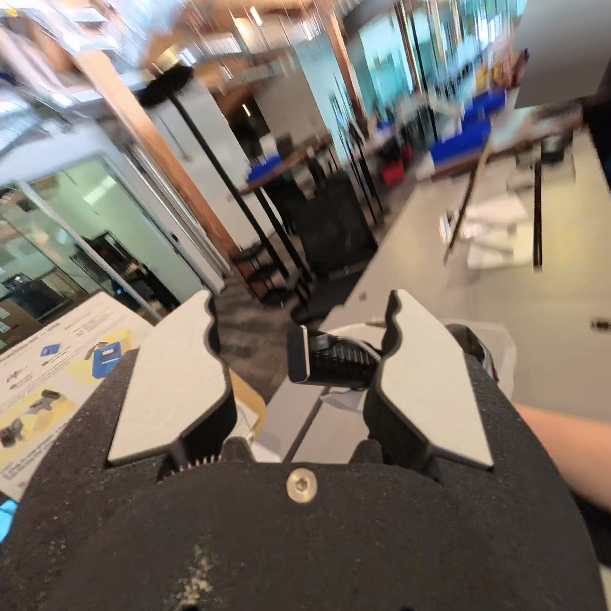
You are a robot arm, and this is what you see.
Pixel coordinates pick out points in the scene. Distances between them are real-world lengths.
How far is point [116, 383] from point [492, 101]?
I'd say 2.76 m.
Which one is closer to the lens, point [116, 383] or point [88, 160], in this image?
point [116, 383]
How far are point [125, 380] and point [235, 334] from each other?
approx 2.97 m
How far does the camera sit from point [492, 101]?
1.88 m or so.
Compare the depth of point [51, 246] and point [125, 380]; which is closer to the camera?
Point [125, 380].
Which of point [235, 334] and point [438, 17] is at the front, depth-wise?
The nearer one is point [235, 334].
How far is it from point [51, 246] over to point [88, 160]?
They're about 1.57 m apart.
